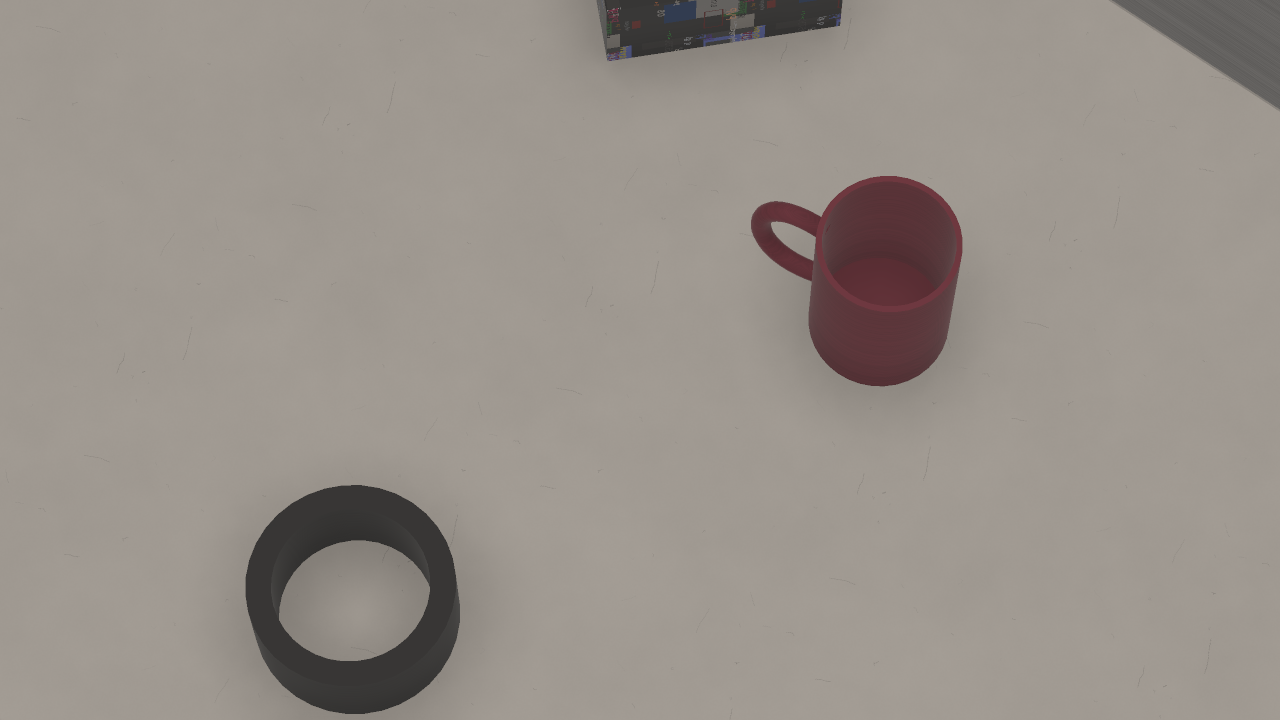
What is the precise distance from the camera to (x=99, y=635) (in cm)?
211.6

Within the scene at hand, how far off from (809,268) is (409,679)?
28.7 cm

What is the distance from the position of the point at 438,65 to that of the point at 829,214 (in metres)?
0.252

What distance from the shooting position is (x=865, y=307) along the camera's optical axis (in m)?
2.066

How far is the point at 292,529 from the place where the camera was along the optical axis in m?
2.085

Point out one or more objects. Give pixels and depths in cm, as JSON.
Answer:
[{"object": "mug", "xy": [875, 265], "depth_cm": 217.9}]

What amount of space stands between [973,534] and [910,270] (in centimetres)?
14.1

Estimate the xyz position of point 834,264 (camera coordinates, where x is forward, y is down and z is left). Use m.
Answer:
(2.165, -0.047, -0.097)

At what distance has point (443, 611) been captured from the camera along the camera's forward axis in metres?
2.070

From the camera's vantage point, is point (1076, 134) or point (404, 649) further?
point (1076, 134)

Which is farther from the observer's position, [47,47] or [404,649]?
[47,47]

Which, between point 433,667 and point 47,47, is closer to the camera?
point 433,667

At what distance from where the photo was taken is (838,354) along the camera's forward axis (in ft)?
7.020

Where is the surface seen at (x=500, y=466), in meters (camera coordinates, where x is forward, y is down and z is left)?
(2.147, 0.052, 0.069)

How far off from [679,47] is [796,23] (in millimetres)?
61

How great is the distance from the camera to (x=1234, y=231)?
7.184 feet

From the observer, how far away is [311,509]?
208.8 cm

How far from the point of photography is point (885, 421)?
2154 millimetres
